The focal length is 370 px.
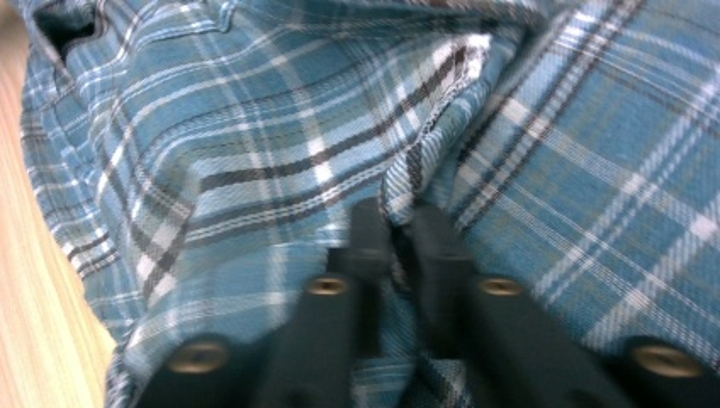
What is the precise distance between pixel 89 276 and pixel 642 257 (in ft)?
0.632

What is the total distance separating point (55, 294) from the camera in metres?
0.162

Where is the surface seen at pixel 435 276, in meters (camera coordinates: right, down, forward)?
(0.015, 0.015, 0.074)

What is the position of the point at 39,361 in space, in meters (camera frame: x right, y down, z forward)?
(-0.134, 0.066, 0.154)

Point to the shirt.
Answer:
(281,128)

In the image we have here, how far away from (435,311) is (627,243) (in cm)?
4.4

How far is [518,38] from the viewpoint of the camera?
96 millimetres

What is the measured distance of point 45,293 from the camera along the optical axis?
16.3 cm

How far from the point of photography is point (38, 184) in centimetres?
17.9

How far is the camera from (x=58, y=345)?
15.5cm

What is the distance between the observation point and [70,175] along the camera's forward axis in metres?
0.183

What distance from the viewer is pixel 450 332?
0.248 feet

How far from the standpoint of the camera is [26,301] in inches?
6.46

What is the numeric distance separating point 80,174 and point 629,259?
0.223 metres
